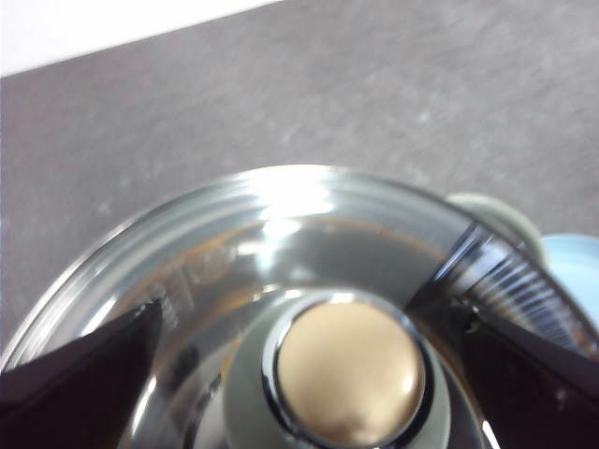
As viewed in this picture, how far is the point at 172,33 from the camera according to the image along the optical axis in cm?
52.6

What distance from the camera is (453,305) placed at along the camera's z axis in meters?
0.133

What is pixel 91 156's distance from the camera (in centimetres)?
40.3

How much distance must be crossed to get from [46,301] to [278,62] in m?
0.402

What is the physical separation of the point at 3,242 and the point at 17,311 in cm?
6.7

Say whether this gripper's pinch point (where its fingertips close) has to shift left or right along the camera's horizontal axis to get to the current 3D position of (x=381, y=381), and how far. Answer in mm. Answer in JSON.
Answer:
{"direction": "right", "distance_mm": 20}

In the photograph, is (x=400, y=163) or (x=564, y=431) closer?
(x=564, y=431)

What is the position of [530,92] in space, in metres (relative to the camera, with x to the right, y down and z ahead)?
(0.261, -0.156, 0.500)

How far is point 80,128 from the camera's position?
1.390ft

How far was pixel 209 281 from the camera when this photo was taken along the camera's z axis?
0.218m

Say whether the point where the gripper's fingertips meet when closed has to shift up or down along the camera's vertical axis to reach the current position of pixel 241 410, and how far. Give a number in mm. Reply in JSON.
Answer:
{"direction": "down", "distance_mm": 27}

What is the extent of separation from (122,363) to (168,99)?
0.400 m

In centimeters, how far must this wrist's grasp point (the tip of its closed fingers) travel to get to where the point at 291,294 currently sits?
10.0

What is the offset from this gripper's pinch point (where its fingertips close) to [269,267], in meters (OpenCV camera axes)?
(-0.020, -0.004, 0.095)

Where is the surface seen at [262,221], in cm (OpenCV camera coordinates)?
(-2.3, -0.2, 22.0)

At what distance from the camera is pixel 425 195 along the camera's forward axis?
0.221 metres

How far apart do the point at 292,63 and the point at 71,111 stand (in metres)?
0.246

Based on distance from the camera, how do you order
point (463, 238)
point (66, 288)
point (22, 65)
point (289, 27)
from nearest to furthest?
point (66, 288) < point (463, 238) < point (22, 65) < point (289, 27)

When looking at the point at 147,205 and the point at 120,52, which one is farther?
the point at 120,52

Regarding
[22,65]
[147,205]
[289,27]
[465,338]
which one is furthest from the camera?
[289,27]

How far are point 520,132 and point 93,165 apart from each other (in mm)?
435

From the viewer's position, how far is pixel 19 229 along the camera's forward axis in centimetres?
35.6

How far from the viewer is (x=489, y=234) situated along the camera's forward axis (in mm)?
209

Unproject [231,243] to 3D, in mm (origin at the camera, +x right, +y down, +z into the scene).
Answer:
(-39, 10, 219)

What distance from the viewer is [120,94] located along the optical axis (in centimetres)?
45.4

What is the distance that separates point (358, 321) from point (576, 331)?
11.8cm
